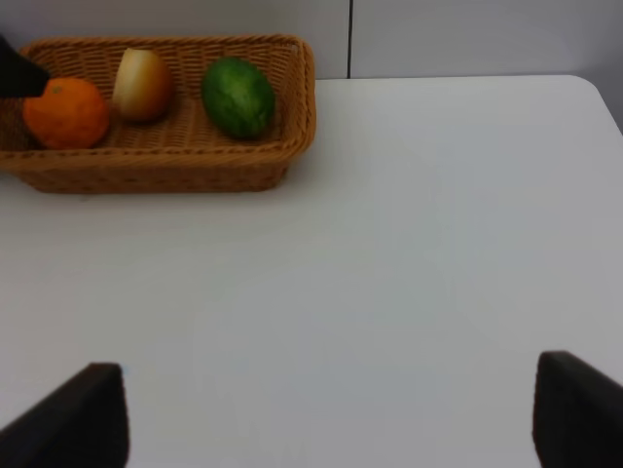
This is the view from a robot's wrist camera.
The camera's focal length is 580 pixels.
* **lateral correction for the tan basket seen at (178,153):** 113 millimetres left
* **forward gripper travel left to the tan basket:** 384 millimetres
